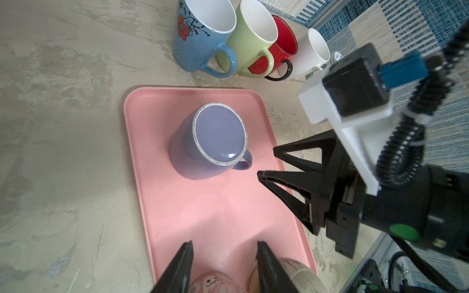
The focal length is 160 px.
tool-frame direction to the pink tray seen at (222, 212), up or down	down
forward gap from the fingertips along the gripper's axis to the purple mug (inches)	3.9
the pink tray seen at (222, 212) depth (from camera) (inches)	10.2
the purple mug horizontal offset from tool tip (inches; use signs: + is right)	-0.6
